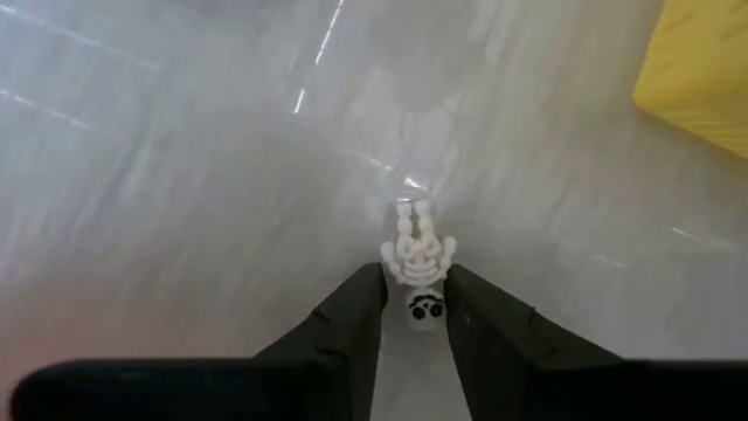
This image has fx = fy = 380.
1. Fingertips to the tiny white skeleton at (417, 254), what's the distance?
Measured at the fingertips, my distance to the tiny white skeleton at (417, 254) is 0.016m.
